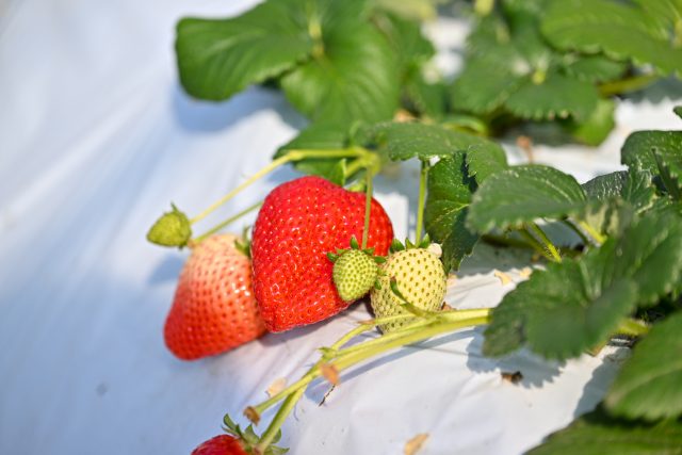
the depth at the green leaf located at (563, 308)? The depth is 32.6 centimetres.
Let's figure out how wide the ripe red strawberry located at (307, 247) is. Probably around 4.4 centimetres.
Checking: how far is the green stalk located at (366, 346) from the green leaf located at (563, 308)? About 6.2 centimetres.
